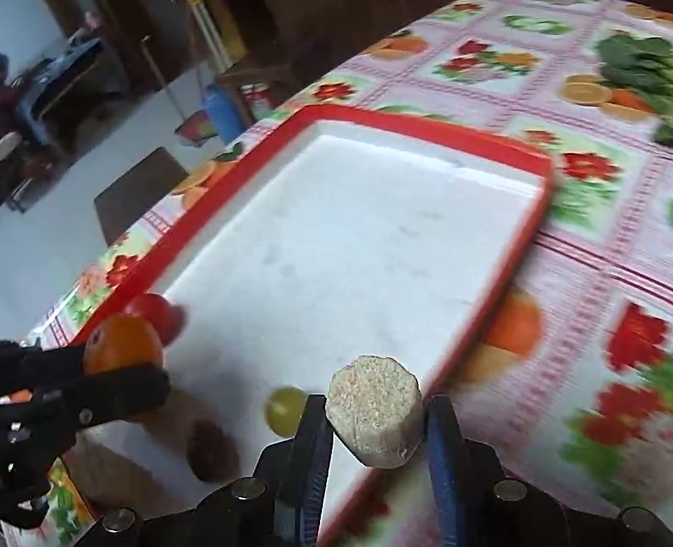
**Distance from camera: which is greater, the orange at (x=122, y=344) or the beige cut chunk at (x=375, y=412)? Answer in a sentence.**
Of the orange at (x=122, y=344) and the beige cut chunk at (x=375, y=412), the one with the larger depth is the orange.

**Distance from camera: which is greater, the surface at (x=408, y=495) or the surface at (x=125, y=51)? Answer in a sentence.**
Of the surface at (x=408, y=495) and the surface at (x=125, y=51), the one with the larger depth is the surface at (x=125, y=51).

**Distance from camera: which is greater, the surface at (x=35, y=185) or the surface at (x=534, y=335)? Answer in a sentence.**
Of the surface at (x=35, y=185) and the surface at (x=534, y=335), the one with the larger depth is the surface at (x=35, y=185).

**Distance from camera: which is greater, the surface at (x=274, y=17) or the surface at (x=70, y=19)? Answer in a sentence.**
Of the surface at (x=274, y=17) and the surface at (x=70, y=19), the one with the larger depth is the surface at (x=70, y=19).

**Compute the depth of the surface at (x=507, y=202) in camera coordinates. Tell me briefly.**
The depth of the surface at (x=507, y=202) is 238 mm.

